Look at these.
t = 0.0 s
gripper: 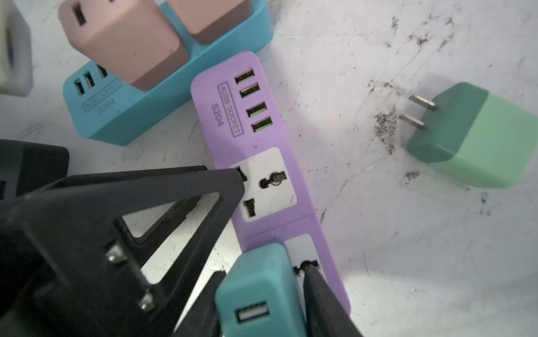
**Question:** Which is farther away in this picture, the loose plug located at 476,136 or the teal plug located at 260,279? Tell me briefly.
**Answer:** The loose plug, by depth.

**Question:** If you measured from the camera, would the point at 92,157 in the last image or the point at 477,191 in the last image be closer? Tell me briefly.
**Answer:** I'd say the point at 477,191 in the last image.

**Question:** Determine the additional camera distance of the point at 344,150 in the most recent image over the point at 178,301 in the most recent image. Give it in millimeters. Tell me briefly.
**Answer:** Estimated 61 millimetres.

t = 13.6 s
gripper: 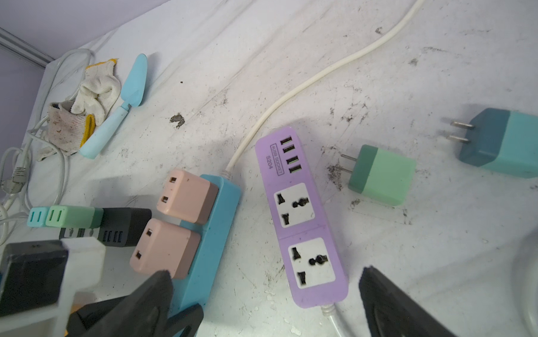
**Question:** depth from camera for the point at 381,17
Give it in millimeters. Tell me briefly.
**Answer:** Looks like 245 millimetres.

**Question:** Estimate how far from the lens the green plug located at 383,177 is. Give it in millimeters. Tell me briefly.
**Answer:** It's roughly 181 millimetres from the lens.

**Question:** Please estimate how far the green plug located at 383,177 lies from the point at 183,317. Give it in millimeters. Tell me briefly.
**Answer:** Around 212 millimetres.

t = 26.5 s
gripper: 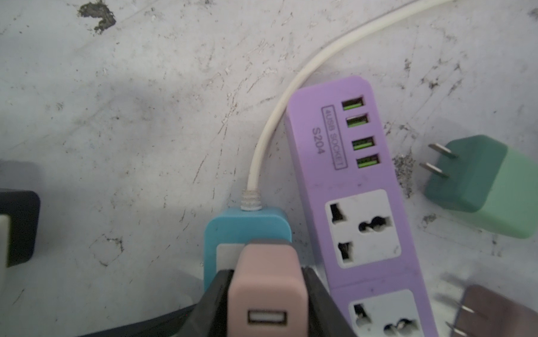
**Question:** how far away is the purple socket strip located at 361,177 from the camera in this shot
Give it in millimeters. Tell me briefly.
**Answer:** It's roughly 111 millimetres from the lens.

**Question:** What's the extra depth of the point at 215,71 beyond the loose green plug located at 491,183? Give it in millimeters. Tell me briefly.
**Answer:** The point at 215,71 sits 35 millimetres further back.

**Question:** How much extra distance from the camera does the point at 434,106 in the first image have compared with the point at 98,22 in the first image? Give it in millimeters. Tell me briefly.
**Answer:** Around 36 millimetres deeper.

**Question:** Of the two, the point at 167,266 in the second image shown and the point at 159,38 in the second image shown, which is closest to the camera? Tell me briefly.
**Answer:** The point at 167,266 in the second image shown, I think.

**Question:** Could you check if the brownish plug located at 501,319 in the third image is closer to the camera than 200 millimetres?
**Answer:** Yep

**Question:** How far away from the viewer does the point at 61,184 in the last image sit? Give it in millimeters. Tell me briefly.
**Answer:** Approximately 146 millimetres.

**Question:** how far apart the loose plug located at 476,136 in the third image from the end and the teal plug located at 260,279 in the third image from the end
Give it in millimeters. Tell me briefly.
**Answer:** About 130 millimetres, straight-line.

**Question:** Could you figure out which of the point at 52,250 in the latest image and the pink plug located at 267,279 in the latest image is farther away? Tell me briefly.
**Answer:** It would be the point at 52,250 in the latest image.

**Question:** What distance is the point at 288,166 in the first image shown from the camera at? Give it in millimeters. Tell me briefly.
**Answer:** 118 millimetres, roughly.

